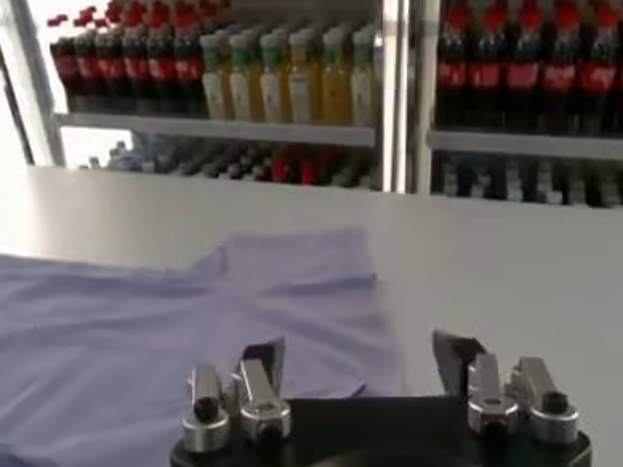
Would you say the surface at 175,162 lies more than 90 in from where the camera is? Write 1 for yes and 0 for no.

0

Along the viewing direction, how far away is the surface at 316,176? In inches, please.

about 50.4 in

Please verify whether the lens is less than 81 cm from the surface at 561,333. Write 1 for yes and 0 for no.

1

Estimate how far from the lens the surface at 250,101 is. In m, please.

about 1.252 m

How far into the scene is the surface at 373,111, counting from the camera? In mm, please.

about 1147 mm

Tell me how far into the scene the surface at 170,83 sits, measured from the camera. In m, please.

about 1.309 m

